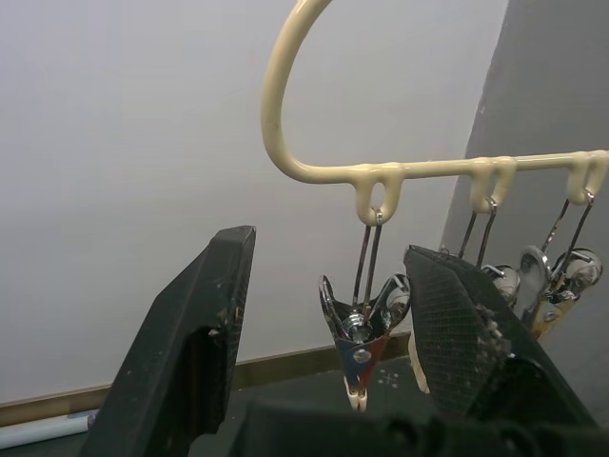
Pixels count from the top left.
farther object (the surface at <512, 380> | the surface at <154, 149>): the surface at <154, 149>
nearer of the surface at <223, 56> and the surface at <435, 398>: the surface at <435, 398>
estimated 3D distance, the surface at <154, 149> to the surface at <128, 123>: 52 mm
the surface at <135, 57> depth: 519 mm
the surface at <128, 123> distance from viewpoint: 553 mm
